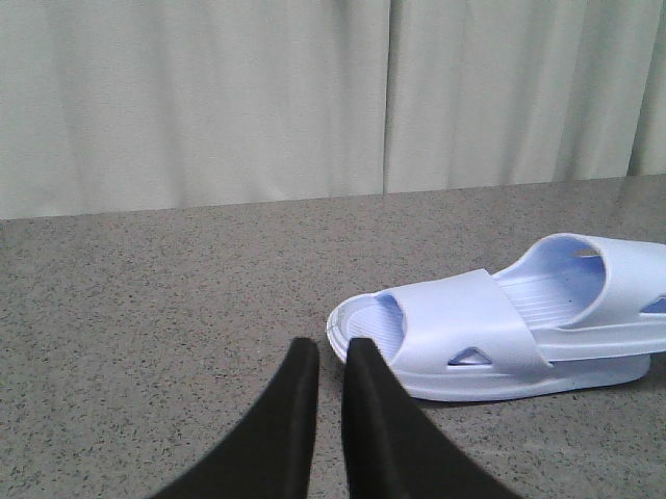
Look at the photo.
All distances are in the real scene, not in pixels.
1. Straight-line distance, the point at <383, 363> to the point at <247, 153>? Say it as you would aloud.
fifty-two centimetres
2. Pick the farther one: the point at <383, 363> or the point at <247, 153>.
the point at <247, 153>
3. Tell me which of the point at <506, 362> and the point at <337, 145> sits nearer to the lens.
the point at <506, 362>
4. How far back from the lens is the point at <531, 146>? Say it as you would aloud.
seventy centimetres
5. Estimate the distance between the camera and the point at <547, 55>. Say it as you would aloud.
sixty-five centimetres
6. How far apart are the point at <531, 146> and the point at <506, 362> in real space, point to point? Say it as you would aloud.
forty-six centimetres
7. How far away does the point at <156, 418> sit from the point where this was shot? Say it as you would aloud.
thirty-two centimetres
